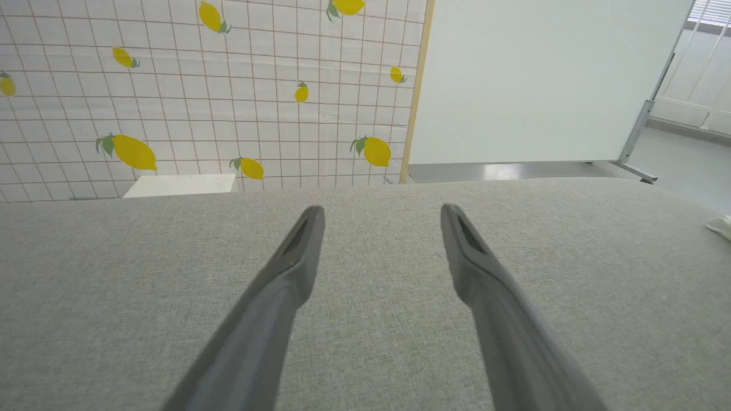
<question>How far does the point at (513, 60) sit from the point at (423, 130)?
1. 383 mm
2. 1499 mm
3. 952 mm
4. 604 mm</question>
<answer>1</answer>
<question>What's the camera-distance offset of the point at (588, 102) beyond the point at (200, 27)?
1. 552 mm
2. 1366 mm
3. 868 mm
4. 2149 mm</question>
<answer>1</answer>
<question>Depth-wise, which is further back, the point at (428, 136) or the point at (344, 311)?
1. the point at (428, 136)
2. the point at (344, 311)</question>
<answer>1</answer>
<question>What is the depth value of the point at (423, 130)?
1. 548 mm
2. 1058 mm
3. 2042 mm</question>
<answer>2</answer>
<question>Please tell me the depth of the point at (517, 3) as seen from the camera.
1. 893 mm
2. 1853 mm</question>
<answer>1</answer>
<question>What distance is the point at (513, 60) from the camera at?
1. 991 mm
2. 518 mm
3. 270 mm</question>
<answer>1</answer>
